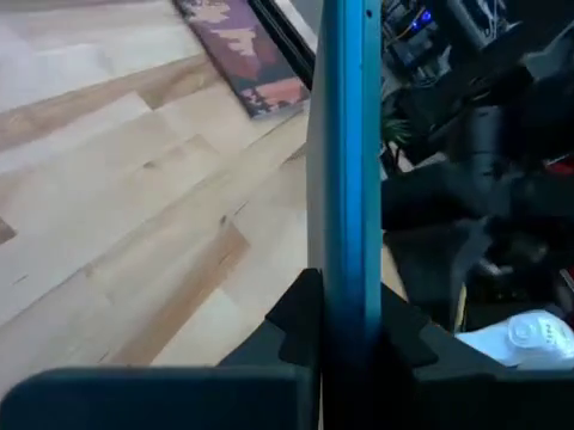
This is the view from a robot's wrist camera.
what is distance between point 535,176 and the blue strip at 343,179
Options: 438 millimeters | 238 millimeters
238 millimeters
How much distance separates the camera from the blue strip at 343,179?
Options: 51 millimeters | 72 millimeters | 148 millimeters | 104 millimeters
72 millimeters
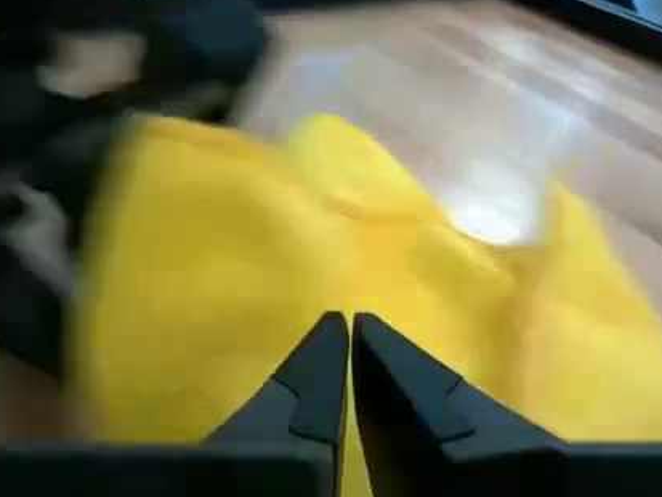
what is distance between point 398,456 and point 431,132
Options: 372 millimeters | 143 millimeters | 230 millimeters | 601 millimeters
230 millimeters
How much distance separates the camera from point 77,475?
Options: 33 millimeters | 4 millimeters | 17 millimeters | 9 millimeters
33 millimeters
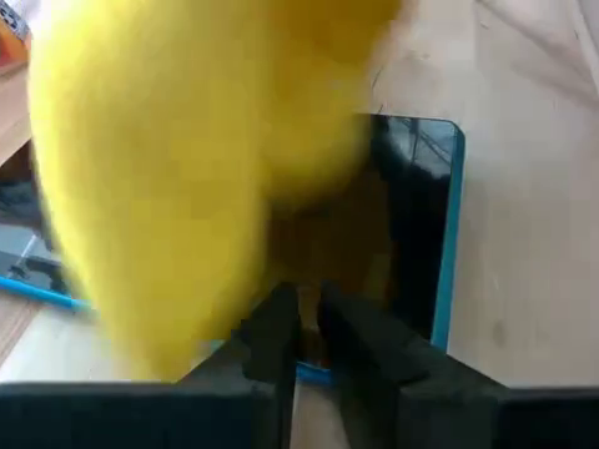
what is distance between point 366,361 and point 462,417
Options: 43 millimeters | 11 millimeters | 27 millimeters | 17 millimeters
27 millimeters
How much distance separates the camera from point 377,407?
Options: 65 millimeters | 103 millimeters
65 millimeters
